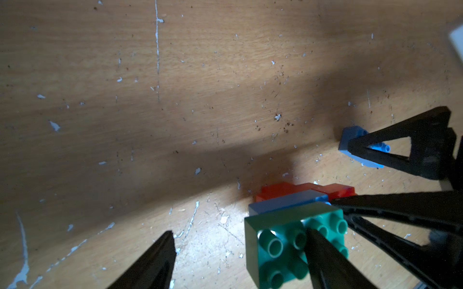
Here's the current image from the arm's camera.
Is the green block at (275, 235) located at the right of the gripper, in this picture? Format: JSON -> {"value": true}
